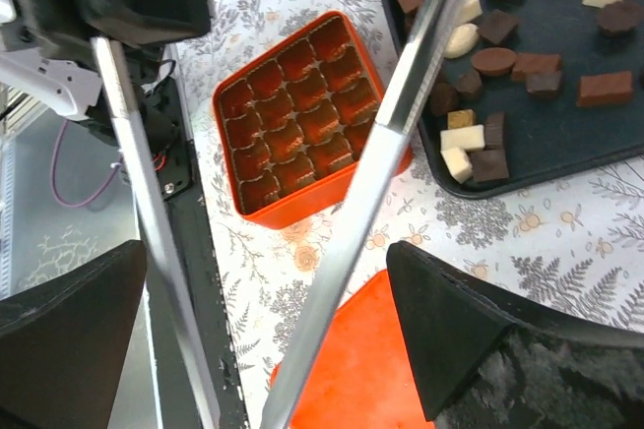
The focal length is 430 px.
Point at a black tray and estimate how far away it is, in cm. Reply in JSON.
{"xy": [567, 139], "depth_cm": 35.3}
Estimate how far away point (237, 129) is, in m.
0.503
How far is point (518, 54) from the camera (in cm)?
37.8
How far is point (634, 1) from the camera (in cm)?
35.3
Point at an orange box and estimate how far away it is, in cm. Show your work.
Position in the image: (294, 104)
Endpoints: (226, 160), (381, 82)
Size in the image = sqrt((381 - 226)^2 + (160 - 82)^2) = 174 px
True size: about 18.7 cm
Depth = focal length * true size / size in the image = 430 * 18.7 / 174 = 46.2 cm
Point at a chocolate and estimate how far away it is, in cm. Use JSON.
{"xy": [605, 90], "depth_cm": 33.5}
